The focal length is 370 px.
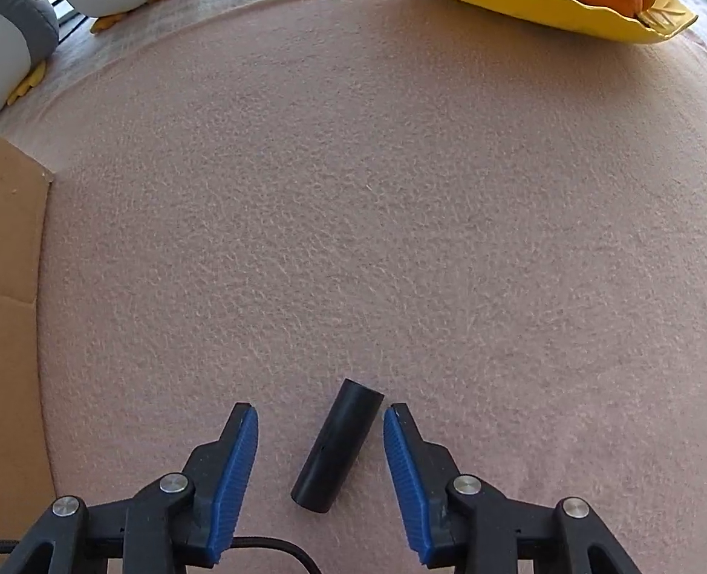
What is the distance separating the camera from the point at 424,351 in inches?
5.75

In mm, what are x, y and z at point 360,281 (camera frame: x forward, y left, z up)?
(155, -3, 2)

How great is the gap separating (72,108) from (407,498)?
323mm

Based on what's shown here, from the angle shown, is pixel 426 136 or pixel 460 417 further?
pixel 426 136

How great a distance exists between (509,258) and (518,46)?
0.152m

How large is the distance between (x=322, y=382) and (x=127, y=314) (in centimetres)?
10.1

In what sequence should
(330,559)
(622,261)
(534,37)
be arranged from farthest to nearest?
(534,37), (622,261), (330,559)

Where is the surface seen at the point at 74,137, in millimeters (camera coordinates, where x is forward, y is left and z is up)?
(194, 192, 112)

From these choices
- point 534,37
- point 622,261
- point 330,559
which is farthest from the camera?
point 534,37

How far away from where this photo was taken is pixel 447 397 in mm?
141

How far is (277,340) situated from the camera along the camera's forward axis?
15.1 cm

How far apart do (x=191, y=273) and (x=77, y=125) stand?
6.73 inches

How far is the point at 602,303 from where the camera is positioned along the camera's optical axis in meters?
0.146

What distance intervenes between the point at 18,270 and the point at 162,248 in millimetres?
95

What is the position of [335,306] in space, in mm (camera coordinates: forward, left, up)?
(153, 7, -8)

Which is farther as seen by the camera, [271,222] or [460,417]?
[271,222]

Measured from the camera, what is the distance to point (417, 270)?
6.08 inches

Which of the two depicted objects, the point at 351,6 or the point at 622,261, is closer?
the point at 622,261

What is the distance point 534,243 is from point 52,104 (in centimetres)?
36.2

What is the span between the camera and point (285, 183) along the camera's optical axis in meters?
0.169

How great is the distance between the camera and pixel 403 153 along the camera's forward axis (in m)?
0.169

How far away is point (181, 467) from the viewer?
0.139m

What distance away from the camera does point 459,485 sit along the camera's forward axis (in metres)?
0.073
